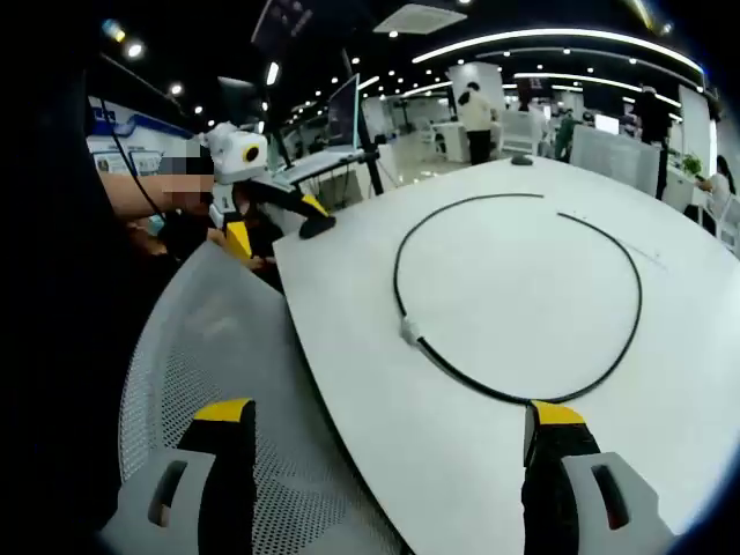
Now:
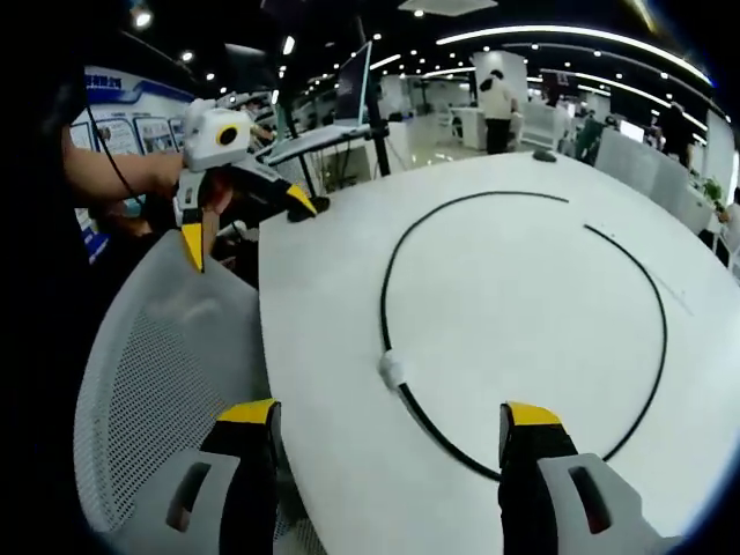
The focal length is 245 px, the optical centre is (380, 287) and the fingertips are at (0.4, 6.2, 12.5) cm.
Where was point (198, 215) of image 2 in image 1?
[238, 216]
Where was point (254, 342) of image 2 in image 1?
[288, 341]
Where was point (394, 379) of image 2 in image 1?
[413, 335]
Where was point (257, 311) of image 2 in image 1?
[286, 312]
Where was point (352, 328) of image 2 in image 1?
[372, 309]
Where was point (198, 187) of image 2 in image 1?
[230, 196]
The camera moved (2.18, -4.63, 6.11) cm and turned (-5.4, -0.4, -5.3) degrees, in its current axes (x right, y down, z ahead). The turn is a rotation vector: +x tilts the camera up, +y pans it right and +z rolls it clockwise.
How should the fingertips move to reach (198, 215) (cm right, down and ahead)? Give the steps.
In image 1: (238, 216)
Lens distortion: too large to triangulate
Depth ≈ 18.2 cm
Right of the camera ≈ -17.7 cm
Down from the camera ≈ -7.0 cm
From the fingertips = (right, down, depth) − fingertips = (-17.7, -7.0, 18.2) − (0.4, 6.2, 12.5) = (-18.1, -13.2, 5.7) cm
Between the fingers? no
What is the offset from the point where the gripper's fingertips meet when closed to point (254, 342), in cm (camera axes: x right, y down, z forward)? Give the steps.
In image 1: (288, 341)
Lens distortion: too large to triangulate
Depth ≈ 27.7 cm
Right of the camera ≈ -16.0 cm
Down from the camera ≈ 7.0 cm
From the fingertips = (right, down, depth) − fingertips = (-16.0, 7.0, 27.7) − (0.4, 6.2, 12.5) = (-16.4, 0.8, 15.2) cm
Between the fingers? no
